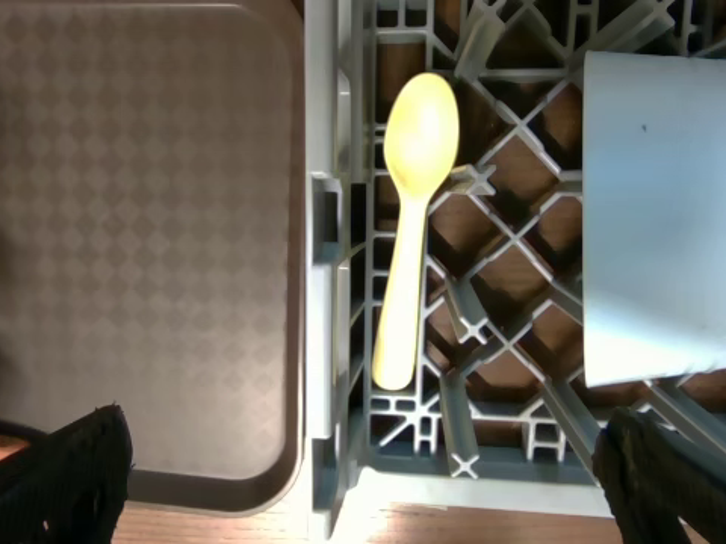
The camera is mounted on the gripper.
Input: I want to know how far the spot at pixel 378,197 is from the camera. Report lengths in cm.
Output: 25.0 centimeters
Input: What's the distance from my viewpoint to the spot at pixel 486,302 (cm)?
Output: 26.1 centimeters
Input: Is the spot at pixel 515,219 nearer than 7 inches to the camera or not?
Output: no
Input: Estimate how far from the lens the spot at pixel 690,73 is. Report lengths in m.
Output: 0.136 meters
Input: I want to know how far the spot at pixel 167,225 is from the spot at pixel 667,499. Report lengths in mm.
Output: 260 millimeters
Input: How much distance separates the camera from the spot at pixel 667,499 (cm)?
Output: 7.5 centimeters
